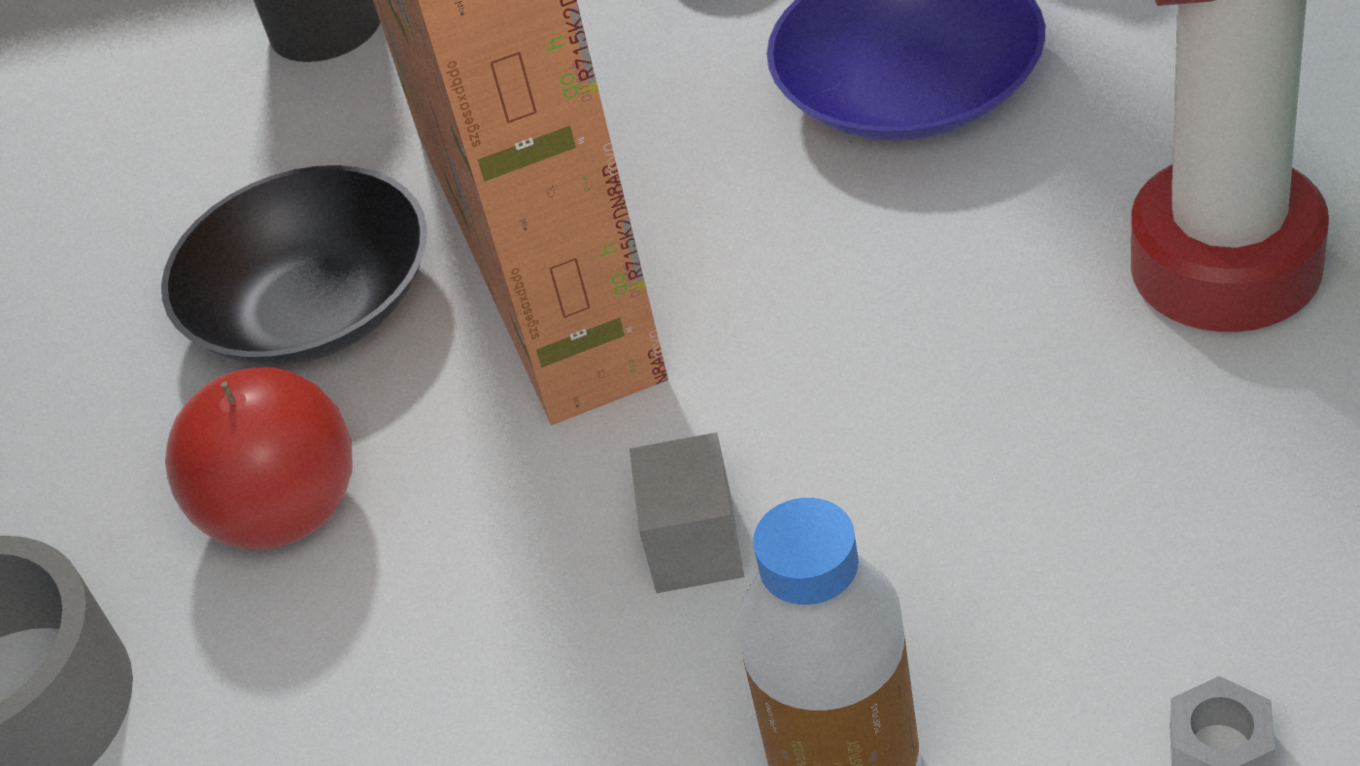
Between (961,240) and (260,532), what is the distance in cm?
31.6

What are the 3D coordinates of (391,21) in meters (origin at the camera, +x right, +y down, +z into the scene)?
(-0.120, -0.150, 0.827)

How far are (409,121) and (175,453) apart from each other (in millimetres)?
263

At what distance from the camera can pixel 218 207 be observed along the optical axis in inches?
35.01

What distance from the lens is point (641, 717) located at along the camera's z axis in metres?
0.707

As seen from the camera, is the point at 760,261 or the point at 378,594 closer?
the point at 378,594

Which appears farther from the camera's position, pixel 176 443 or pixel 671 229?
pixel 671 229

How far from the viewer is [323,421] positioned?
2.497ft

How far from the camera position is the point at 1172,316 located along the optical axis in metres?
0.788

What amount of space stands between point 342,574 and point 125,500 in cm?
11.0

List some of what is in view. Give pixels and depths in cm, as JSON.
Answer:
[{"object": "bottle", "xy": [825, 645], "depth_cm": 59.1}]

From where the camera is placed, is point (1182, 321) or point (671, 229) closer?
point (1182, 321)

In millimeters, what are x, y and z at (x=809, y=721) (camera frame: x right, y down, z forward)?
(40, 104, 611)

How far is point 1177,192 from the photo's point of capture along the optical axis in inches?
30.30

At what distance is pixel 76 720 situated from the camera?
71.6 centimetres

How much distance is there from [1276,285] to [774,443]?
203 mm

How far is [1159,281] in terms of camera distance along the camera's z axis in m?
0.781

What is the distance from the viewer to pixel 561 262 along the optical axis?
2.469 feet
